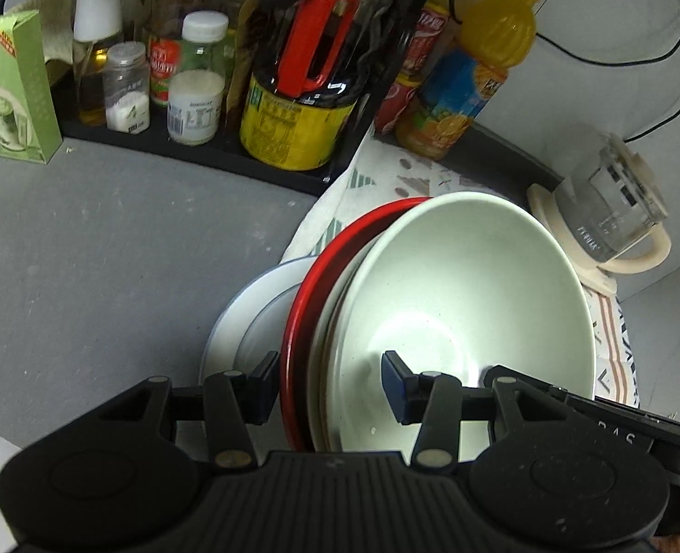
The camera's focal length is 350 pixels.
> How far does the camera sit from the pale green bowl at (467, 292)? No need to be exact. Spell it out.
Nineteen centimetres
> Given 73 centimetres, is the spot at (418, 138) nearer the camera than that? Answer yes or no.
Yes
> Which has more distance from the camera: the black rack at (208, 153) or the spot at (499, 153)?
The spot at (499, 153)
